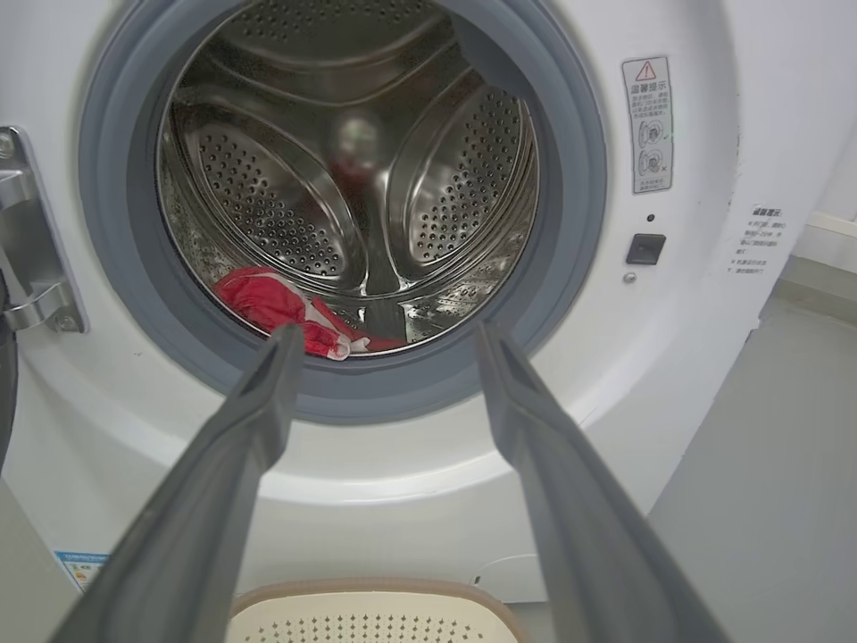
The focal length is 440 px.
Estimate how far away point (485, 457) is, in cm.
39.9
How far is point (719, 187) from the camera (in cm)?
27.0
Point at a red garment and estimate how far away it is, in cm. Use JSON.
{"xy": [255, 291], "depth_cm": 46.7}
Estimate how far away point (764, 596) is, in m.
0.555
